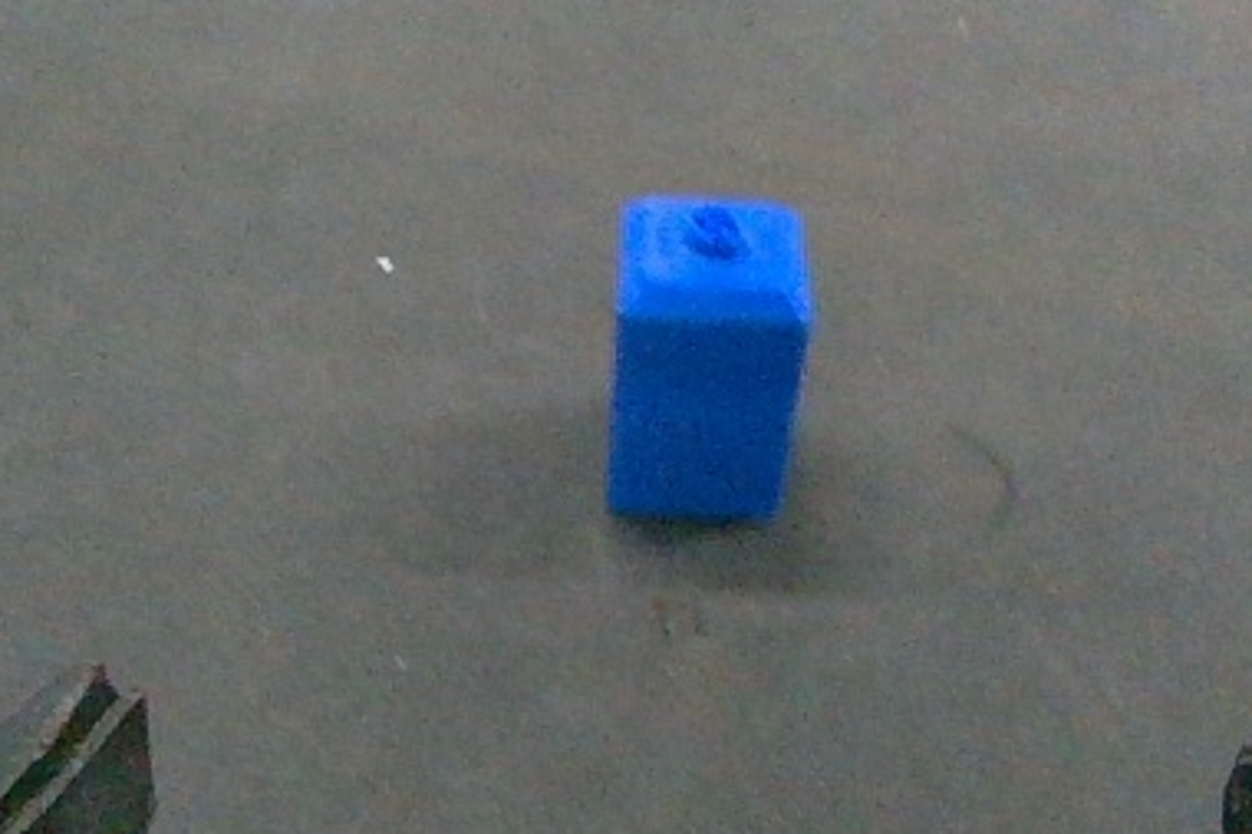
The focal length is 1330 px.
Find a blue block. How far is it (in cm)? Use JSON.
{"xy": [713, 360], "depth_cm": 30.8}
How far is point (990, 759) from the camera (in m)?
0.292
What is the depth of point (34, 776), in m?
0.086
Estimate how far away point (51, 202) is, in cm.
44.5
